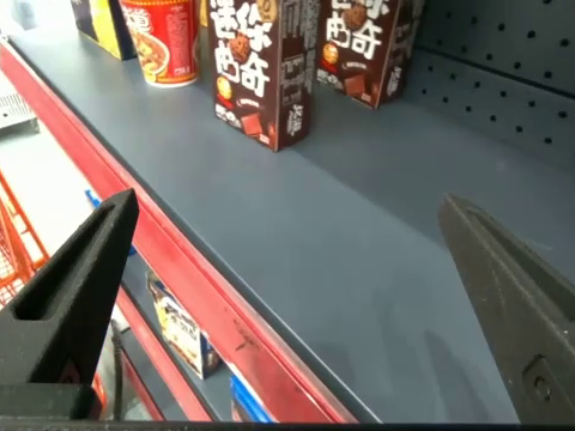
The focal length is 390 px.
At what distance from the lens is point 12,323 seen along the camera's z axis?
71 mm

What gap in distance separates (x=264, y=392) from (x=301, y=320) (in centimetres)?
4.8

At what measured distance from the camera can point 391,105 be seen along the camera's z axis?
0.42 metres

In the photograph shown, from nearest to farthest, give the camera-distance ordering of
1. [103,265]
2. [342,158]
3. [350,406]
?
[103,265]
[350,406]
[342,158]

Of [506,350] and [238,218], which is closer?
[506,350]

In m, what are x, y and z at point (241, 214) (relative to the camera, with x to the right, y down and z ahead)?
(-0.034, -0.001, 0.294)

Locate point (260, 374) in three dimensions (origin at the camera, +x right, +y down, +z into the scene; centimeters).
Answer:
(-1.6, 9.3, 23.1)

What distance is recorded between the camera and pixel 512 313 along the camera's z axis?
91 mm

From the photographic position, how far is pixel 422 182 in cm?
32.8

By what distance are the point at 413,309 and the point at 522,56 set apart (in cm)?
24.1

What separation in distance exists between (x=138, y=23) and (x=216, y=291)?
0.29m

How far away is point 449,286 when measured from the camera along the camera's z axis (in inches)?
10.01

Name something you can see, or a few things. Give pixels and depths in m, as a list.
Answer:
- grey shelf board (361,265): 0.264 m

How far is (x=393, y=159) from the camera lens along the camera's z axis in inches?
13.75

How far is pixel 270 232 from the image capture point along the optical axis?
282 millimetres

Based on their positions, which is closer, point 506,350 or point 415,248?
point 506,350

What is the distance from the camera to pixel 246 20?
29.4 cm
